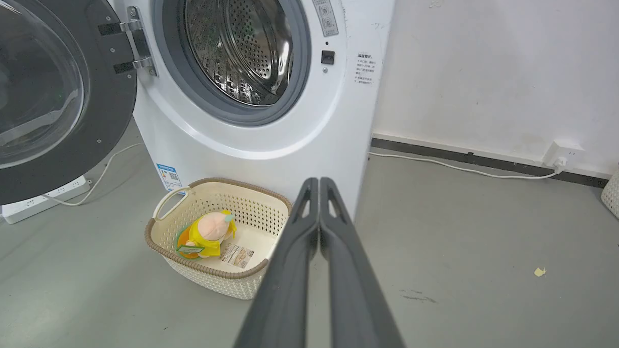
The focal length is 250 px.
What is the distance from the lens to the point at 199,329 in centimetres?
52.5

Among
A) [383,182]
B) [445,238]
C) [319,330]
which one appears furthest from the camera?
[383,182]

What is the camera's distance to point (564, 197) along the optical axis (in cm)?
85.0

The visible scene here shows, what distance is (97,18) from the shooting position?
17.21 inches

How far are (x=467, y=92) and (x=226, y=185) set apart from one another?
0.860 m

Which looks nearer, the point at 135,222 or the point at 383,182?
the point at 135,222

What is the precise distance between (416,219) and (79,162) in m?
0.880

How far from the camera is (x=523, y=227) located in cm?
74.8

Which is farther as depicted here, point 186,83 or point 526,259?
point 526,259

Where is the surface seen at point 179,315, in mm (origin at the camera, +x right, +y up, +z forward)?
(-287, -313, 545)

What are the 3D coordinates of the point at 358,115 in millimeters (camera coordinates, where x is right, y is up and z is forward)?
(89, 108, 451)

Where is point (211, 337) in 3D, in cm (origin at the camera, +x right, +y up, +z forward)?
(-20.4, -34.0, 51.3)

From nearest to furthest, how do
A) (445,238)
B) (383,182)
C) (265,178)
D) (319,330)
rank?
1. (319,330)
2. (265,178)
3. (445,238)
4. (383,182)

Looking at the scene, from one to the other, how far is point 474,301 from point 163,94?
2.934 ft

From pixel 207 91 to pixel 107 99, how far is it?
0.200 m

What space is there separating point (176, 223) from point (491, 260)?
83.9cm

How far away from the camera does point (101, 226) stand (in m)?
0.738

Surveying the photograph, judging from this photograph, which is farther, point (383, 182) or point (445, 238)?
point (383, 182)

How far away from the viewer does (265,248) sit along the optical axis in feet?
2.202

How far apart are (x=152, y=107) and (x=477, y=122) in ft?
3.462

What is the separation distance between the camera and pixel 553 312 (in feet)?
1.796

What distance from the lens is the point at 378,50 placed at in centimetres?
37.8

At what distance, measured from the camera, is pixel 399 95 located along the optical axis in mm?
930
